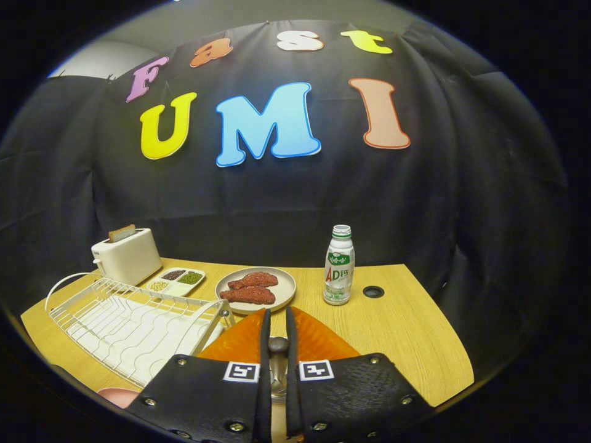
the beige plate near (286, 288) vs the orange plate near (239, 341) nearer camera ... orange plate
the wooden table near (408, 332) depth (centimetres) ... 27.3
depth reading for the white toaster near (127, 254) (centimetres) ... 43.7
nearer of the point at (183, 214) and the white bottle near (338, 266) ... white bottle near (338, 266)
the point at (330, 268) distance from viewpoint (centimetres) ... 38.6
